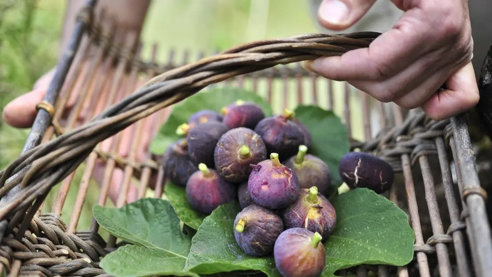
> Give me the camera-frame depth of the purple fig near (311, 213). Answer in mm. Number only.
393
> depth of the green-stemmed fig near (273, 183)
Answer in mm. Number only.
385
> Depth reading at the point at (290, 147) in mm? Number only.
457
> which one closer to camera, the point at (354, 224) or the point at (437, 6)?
point at (437, 6)
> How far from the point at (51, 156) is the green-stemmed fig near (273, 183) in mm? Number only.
163
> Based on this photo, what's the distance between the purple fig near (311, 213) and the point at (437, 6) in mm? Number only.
171
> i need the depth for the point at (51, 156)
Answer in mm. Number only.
382
